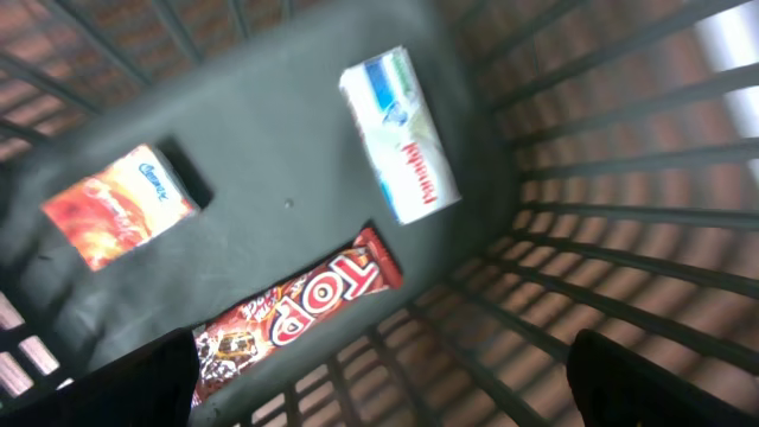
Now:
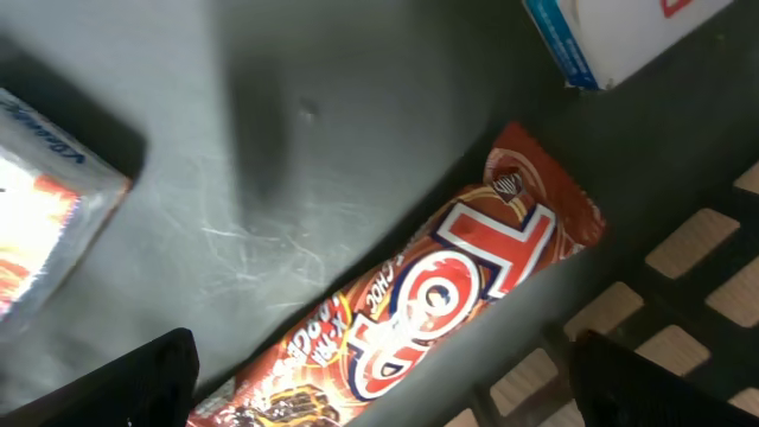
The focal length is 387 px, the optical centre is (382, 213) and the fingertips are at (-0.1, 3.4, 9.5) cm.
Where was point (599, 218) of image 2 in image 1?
[397, 275]
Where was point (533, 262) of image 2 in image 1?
[366, 286]
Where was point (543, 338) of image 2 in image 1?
[366, 331]
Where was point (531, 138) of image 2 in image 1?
[375, 235]
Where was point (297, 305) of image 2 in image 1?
[253, 291]
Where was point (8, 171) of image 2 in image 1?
[172, 192]
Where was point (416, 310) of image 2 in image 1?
[312, 297]
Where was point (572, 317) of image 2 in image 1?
[381, 322]
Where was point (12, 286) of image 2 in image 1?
[141, 239]
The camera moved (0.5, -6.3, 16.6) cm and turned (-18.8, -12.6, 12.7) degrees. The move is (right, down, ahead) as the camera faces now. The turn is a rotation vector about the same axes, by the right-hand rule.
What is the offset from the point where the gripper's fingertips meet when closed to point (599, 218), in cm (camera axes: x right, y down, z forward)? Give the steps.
Match in image 1: (397, 275)
Lens distortion: small
Corrected for the turn = (397, 275) rotated by (18.8, 12.6, -12.7) degrees = (484, 132)
Disparity in x = 484 − 599 = -115 px
Pixels from centre = 484 − 382 = 102 px
Depth = (focal length × move right − pixels from centre × move ahead) / disparity = (387 × 0.5 − 102 × 16.6) / (-115) = (193.5 − 1693.2) / (-115) = -1499.7 / (-115) = 13.0 cm
Right of the camera = (x − centre x) × depth / focal length = (599 − 382) × 13.0 / 387 = 7.3 cm
Down from the camera = (y − centre y) × depth / focal length = (218 − 213) × 13.0 / 387 = 0.2 cm
Offset = (right, down, depth) − fingertips = (7.3, 0.2, 13.0) − (-0.1, 3.4, 9.5) = (7.4, -3.2, 3.5) cm
Between the fingers? no
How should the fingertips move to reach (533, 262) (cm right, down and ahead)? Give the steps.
Match in image 1: (366, 286)
Lens distortion: small
Corrected for the turn = (366, 286) rotated by (18.8, 12.6, -12.7) degrees = (454, 151)
Disparity in y = 151 − 262 = -111 px
Pixels from centre = 151 − 213 = -62 px
Depth = (focal length × move down − pixels from centre × move ahead) / disparity = (387 × (-6.3) − (-62) × 16.6) / (-111) = (-2438.1 − (-1029.2)) / (-111) = -1408.9 / (-111) = 12.7 cm
Right of the camera = (x − centre x) × depth / focal length = (533 − 382) × 12.7 / 387 = 5.0 cm
Down from the camera = (y − centre y) × depth / focal length = (262 − 213) × 12.7 / 387 = 1.6 cm
Offset = (right, down, depth) − fingertips = (5.0, 1.6, 12.7) − (-0.1, 3.4, 9.5) = (5.1, -1.8, 3.2) cm
Between the fingers? no
